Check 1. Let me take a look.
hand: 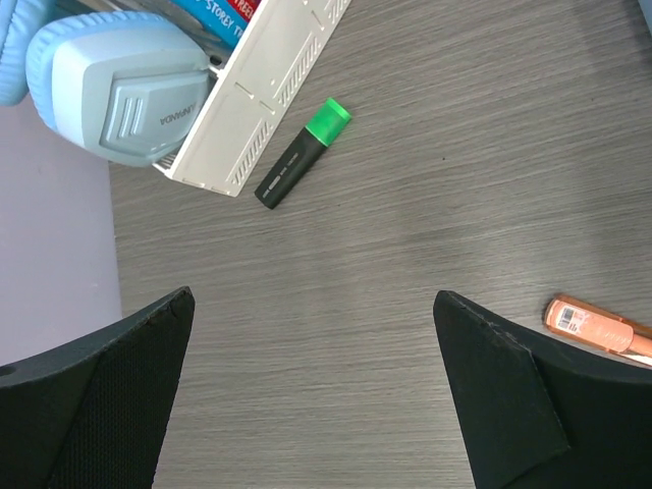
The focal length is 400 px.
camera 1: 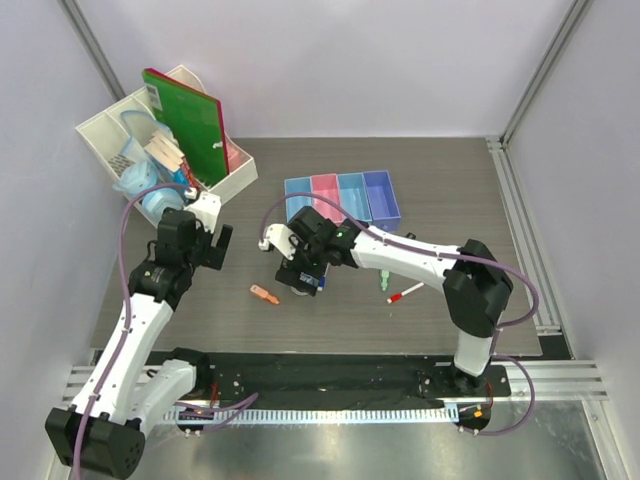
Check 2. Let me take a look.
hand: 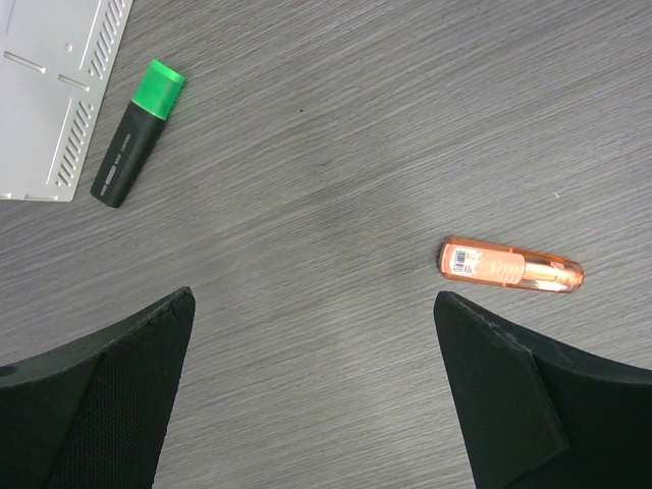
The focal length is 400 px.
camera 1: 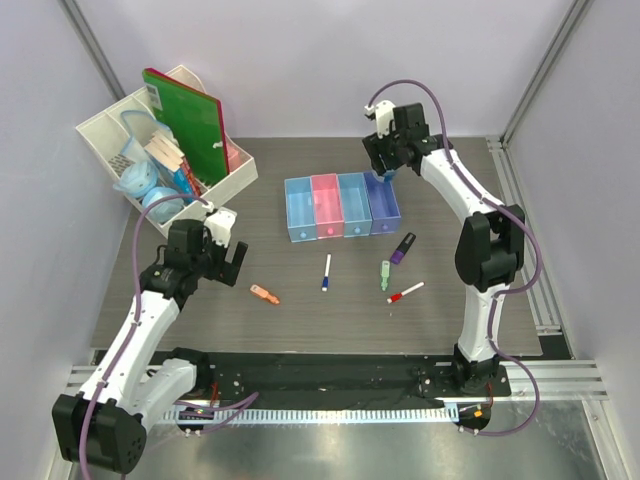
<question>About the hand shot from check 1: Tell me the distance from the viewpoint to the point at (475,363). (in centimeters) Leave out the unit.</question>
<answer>11.2</answer>
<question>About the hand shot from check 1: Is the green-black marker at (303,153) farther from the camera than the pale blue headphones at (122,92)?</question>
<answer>Yes</answer>
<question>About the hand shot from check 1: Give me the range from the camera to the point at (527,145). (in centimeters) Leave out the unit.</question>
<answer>29.0</answer>
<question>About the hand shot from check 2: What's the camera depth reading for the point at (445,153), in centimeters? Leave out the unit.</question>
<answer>25.6</answer>
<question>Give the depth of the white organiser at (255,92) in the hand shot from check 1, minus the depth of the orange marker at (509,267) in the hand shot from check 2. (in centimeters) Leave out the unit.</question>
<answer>6.8</answer>
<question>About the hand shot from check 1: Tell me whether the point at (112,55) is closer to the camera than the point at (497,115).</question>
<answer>Yes</answer>
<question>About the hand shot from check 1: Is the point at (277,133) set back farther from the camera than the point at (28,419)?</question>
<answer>Yes</answer>
